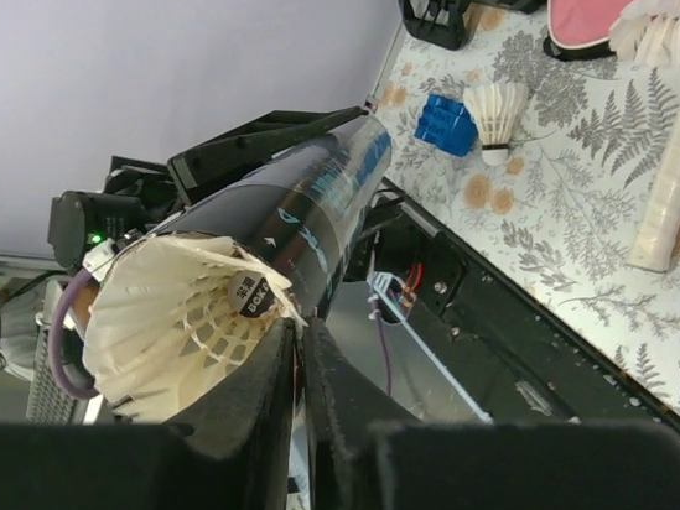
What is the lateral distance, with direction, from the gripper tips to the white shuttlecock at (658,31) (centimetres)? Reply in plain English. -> The lateral shift required before the jaws line up with the white shuttlecock at (658,31) is 26.4 cm right.
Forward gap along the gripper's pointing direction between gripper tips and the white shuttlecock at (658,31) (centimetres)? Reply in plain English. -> Looking down the gripper's axis, the fingertips are behind the white shuttlecock at (658,31) by 29.6 cm.
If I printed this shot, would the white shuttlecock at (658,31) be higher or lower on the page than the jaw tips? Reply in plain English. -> The white shuttlecock at (658,31) is higher in the shot.
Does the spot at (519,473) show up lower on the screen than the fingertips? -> Yes.
